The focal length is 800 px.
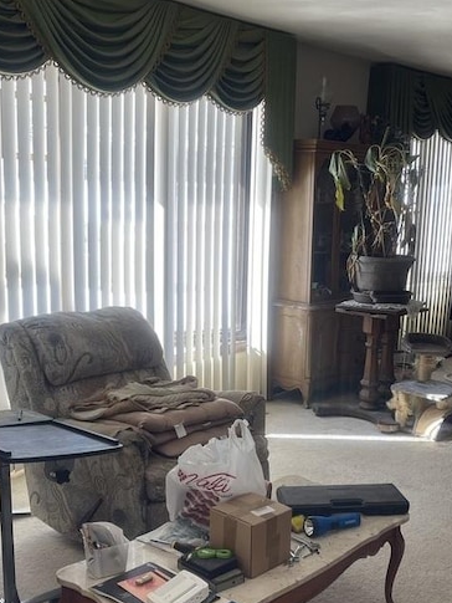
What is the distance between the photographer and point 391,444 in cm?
449

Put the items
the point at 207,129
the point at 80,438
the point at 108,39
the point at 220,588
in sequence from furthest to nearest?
the point at 207,129, the point at 108,39, the point at 80,438, the point at 220,588

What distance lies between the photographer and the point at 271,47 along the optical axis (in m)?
4.84

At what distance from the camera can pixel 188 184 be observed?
15.2 ft

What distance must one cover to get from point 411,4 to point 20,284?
93.1 inches

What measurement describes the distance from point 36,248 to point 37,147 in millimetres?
462

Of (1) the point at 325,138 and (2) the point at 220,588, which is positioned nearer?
(2) the point at 220,588

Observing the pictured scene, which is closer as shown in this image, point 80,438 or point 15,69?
point 80,438

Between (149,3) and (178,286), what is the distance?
149cm

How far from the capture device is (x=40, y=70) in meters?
3.67

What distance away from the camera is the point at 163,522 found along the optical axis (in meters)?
2.97

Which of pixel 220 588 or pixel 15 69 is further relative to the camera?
pixel 15 69

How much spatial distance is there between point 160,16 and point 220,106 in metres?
0.66

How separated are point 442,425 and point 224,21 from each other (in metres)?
2.60

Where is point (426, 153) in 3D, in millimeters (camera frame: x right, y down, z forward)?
(1669, -1228, 6623)

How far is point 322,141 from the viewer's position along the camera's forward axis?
16.7 ft

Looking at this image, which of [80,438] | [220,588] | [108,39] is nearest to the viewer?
[220,588]

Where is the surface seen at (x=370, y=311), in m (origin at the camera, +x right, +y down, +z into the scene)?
(0.89, 0.06, 4.90)

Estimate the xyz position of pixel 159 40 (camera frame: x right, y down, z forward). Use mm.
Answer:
(-324, -1293, 4101)

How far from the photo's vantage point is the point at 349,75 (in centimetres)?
576

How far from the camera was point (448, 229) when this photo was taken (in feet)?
23.2

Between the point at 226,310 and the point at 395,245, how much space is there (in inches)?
52.4

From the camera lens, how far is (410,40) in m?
5.01
